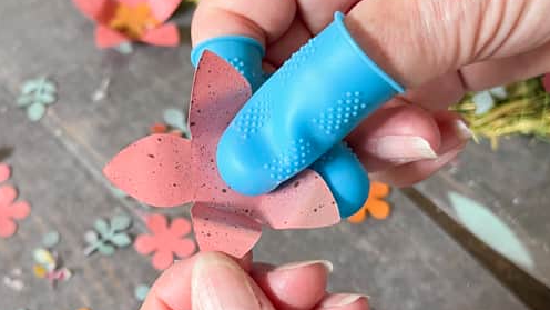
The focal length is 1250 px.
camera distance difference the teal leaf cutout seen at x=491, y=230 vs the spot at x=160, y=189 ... 10.1 centimeters
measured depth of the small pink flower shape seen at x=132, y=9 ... 44.9 centimeters
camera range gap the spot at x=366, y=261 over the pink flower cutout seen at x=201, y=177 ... 9.4 centimeters
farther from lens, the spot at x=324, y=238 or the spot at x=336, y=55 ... the spot at x=324, y=238
